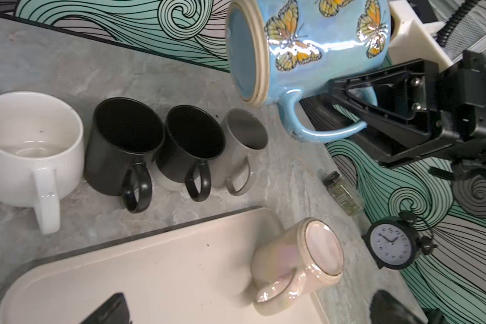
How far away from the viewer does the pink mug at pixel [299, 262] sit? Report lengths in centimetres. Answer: Approximately 31.8 centimetres.
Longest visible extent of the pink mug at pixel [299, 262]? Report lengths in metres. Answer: 0.139 metres or so.
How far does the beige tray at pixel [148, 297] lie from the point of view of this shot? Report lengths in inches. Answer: About 11.6 inches.
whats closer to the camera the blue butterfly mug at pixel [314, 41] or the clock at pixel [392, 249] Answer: The blue butterfly mug is the nearer one.
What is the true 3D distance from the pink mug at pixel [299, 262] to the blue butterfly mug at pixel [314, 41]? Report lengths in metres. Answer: roughly 0.244 metres
